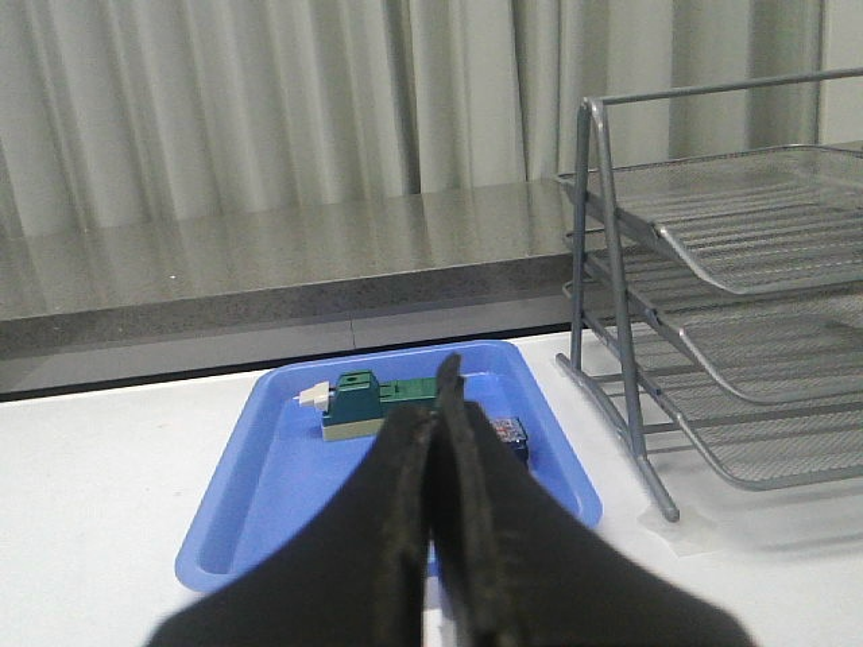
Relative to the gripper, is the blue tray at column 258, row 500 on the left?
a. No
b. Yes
b
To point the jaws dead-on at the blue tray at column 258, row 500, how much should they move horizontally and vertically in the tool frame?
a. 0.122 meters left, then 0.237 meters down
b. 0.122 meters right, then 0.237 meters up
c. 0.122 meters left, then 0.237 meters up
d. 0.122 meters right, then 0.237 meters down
a
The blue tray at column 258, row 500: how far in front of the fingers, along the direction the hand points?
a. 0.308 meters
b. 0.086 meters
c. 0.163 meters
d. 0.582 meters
a
